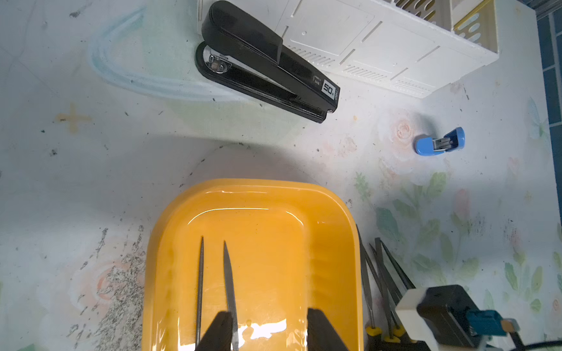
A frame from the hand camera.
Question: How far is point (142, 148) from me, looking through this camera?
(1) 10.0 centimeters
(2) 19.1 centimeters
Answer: 2

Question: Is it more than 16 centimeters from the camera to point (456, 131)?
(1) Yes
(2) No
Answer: 1

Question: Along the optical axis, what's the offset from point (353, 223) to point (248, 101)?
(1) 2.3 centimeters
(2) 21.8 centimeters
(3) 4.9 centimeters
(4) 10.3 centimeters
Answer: 3

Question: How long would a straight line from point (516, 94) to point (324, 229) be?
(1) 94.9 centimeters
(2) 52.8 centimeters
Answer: 2

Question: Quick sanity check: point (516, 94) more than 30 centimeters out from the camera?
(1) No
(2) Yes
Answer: 2

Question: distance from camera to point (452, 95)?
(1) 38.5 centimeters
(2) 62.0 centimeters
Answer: 1

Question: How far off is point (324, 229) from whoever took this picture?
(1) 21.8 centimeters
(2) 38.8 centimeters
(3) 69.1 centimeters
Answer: 1

